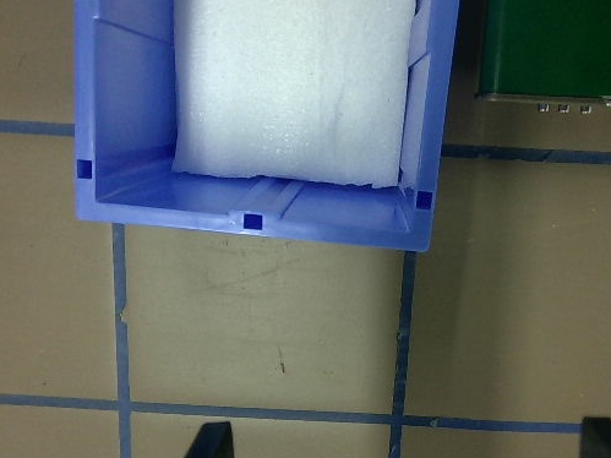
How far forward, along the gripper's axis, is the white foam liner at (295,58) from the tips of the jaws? Roughly 25.9 centimetres
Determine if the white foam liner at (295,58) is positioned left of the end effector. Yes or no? Yes
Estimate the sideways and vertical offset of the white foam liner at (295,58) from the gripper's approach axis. Left 5.9 centimetres, up 15.1 centimetres
